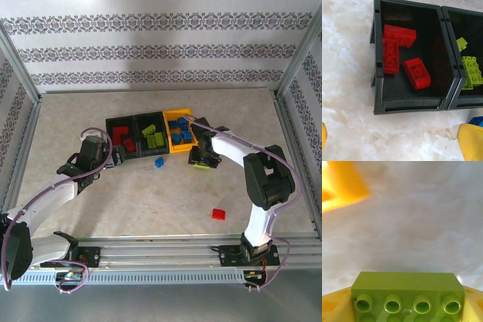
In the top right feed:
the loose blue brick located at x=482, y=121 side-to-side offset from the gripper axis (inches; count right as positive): +6.2
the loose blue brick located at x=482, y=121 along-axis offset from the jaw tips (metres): 0.105
